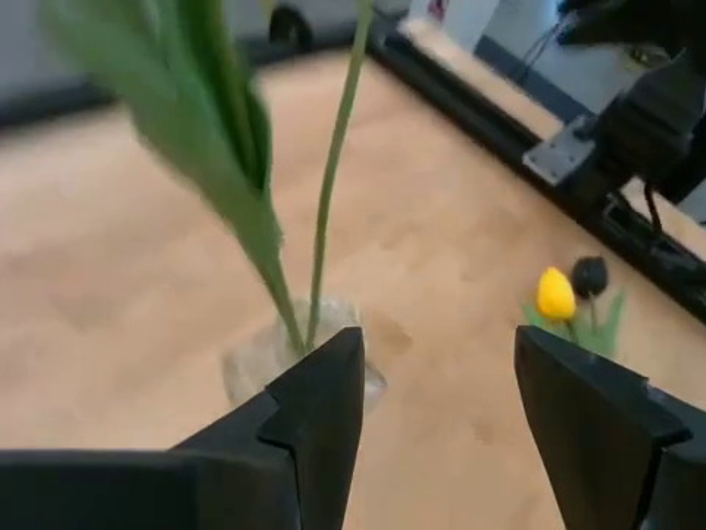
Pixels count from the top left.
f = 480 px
[request] How far sideways, vertically and forward or back is the vase at (264, 365) from the tool tip?
(a) right: 3 inches, down: 3 inches, forward: 5 inches
(b) left: 3 inches, down: 3 inches, forward: 5 inches
(c) right: 3 inches, up: 3 inches, forward: 5 inches
(d) left: 3 inches, up: 3 inches, forward: 5 inches
[reply] (b)
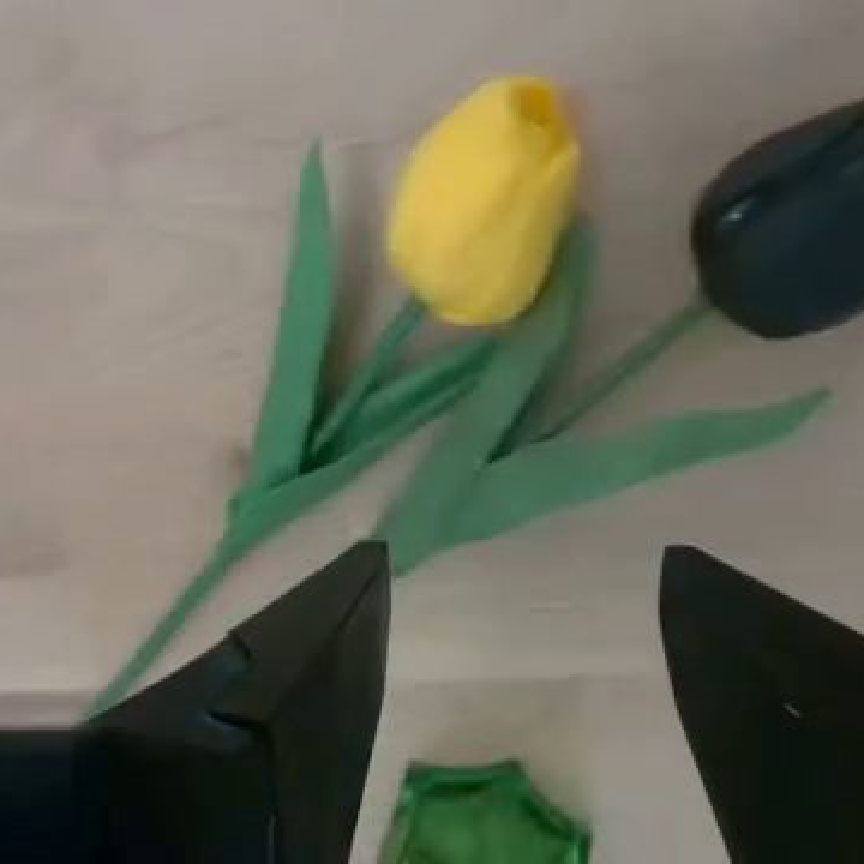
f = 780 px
[request] How far sideways, vertically and forward or back is the loose yellow tulip at (486, 198) from the tool tip?
(a) left: 0 inches, up: 2 inches, forward: 2 inches
(b) left: 0 inches, down: 2 inches, forward: 2 inches
[reply] (a)
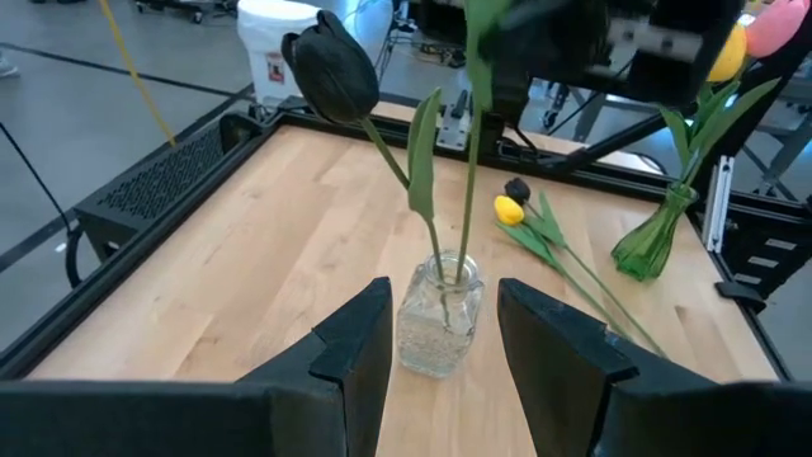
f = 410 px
[request] How far sideways, vertically and forward or back is the black tulip at (333, 76) from the tool tip?
(a) left: 2 inches, up: 2 inches, forward: 4 inches
(b) right: 2 inches, down: 2 inches, forward: 4 inches
(c) right: 2 inches, up: 2 inches, forward: 4 inches
(d) left: 2 inches, down: 2 inches, forward: 4 inches
[reply] (a)
